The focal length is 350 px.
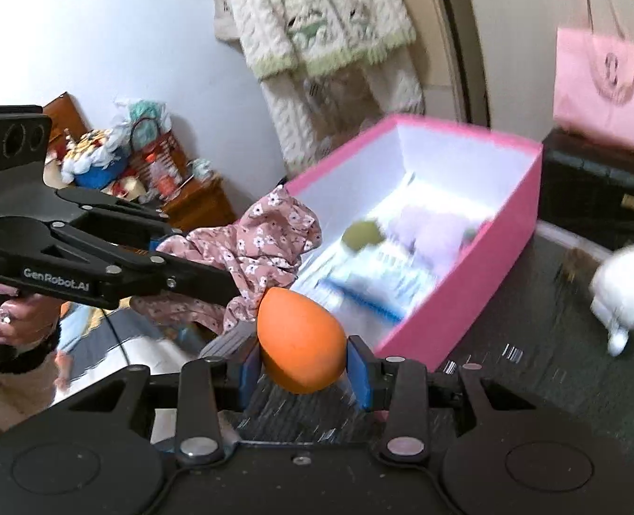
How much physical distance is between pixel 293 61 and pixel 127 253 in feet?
2.824

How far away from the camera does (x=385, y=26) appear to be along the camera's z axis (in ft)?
2.965

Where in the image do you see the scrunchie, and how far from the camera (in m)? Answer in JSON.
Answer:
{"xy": [250, 246], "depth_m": 0.190}

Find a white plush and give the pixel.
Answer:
[631, 293]

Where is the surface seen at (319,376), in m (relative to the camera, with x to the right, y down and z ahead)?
(0.001, 0.045, 0.126)

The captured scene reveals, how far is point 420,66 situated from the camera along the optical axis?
1.097 m

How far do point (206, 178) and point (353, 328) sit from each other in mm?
995

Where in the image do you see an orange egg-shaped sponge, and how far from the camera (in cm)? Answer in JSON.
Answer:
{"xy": [300, 340], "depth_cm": 12.9}

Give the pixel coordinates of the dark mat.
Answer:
(542,387)

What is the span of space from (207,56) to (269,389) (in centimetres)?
142.3

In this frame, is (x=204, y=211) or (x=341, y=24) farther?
(x=204, y=211)

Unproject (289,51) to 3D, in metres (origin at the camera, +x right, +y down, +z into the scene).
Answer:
(-0.067, -0.551, 0.819)

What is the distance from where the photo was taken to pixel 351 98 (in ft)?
4.498

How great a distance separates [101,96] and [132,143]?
259 millimetres

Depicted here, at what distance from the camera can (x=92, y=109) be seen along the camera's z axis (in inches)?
41.87

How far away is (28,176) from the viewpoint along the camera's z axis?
0.551 ft

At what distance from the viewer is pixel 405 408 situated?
0.236 ft

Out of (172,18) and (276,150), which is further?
(276,150)

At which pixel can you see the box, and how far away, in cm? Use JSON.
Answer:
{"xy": [485, 270], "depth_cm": 27.6}

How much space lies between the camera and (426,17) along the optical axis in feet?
3.043

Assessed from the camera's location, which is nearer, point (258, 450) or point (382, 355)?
point (258, 450)

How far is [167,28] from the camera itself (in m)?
1.100
